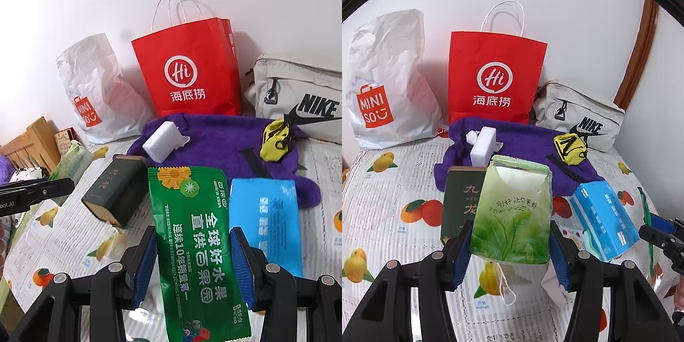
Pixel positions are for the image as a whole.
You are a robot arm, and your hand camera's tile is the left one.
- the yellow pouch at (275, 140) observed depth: 29.0cm
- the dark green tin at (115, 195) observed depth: 29.4cm
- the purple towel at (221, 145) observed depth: 40.2cm
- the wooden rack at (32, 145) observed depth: 94.4cm
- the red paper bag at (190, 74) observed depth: 41.3cm
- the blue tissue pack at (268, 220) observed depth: 18.1cm
